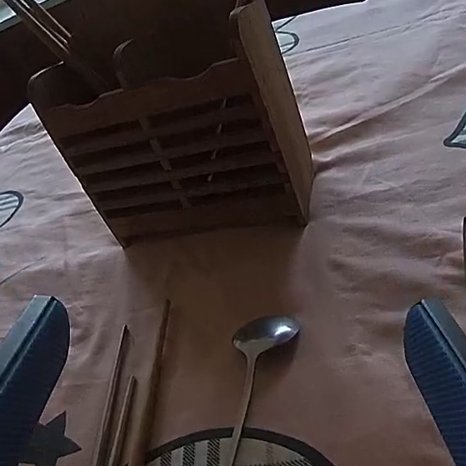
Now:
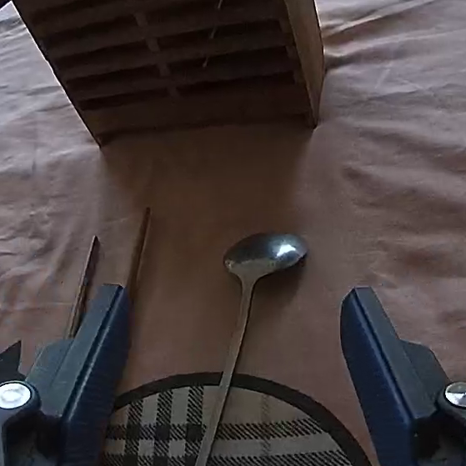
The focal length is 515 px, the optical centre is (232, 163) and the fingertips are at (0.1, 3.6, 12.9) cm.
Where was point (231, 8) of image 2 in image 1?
[228, 134]
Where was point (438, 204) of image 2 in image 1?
[406, 285]
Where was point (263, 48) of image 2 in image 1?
[257, 165]
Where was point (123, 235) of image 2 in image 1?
[149, 324]
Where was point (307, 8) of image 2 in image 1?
[294, 127]
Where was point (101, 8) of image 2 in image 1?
[120, 135]
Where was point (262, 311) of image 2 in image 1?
[264, 379]
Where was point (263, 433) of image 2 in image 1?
out of view
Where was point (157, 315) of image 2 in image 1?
[180, 386]
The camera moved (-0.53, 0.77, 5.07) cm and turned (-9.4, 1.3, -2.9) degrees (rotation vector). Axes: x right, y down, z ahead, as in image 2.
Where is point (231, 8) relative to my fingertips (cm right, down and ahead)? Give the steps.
Same point in image 1: (228, 134)
Lens distortion: too large to triangulate
Estimated depth ≈ 22.2 cm
Right of the camera ≈ 0.0 cm
Down from the camera ≈ -6.9 cm
Offset = (right, down, depth) - fingertips = (0.0, -6.9, 22.2) - (0.1, 3.6, 12.9) = (-0.1, -10.5, 9.3) cm
Between the fingers? no
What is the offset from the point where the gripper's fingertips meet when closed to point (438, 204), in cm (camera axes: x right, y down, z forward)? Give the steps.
Same point in image 1: (406, 285)
Lens distortion: noticeable, but triangulation still works here
Without the rotation = (406, 285) rotated by (9.4, -1.3, 2.9) degrees = (385, 206)
Disparity in x = 385 - 438 = -53 px
Pixels from centre = 385 - 232 = 153 px
Depth = (focal length · move right - pixels from centre · move ahead) / disparity = (515 · (-0.53) - 153 · 5.07) / (-53) = (-272.95 - 775.71) / (-53) = -1048.66 / (-53) = 19.8 cm
Right of the camera ≈ 8.4 cm
Down from the camera ≈ 1.7 cm
Offset = (right, down, depth) - fingertips = (8.4, 1.7, 19.8) - (0.1, 3.6, 12.9) = (8.3, -1.9, 6.9) cm
Between the fingers? no
